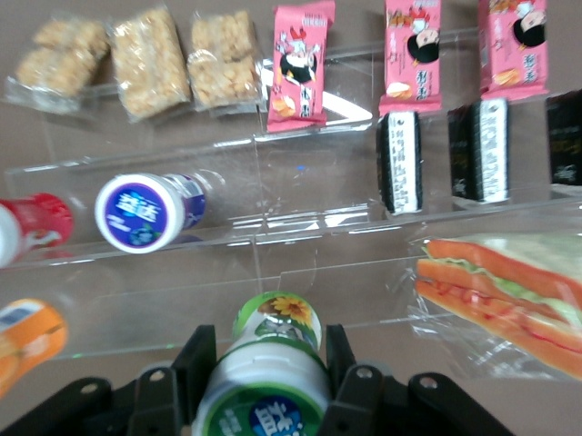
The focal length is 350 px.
The white lid seen at (173, 203) sits 23.6 cm from the camera.
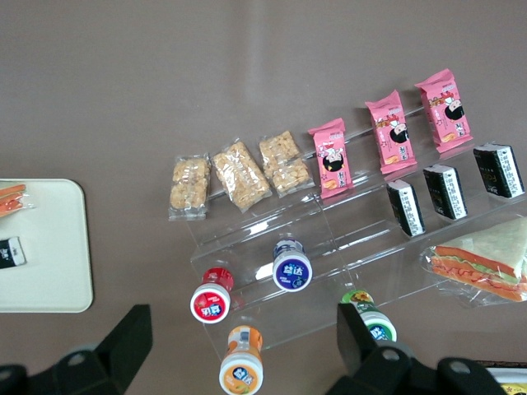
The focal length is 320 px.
The cream-beige plastic tray sits 62.2 cm from the camera.
